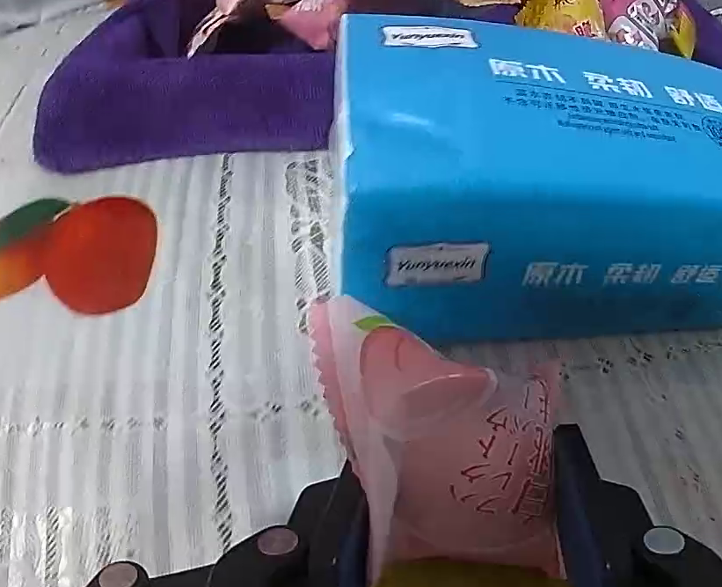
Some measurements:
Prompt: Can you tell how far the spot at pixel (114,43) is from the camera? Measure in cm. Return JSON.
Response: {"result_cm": 18.3}

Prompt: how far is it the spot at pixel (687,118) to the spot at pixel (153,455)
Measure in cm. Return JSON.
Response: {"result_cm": 17.0}

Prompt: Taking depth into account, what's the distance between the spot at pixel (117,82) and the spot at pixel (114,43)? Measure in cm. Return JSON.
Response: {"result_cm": 2.8}

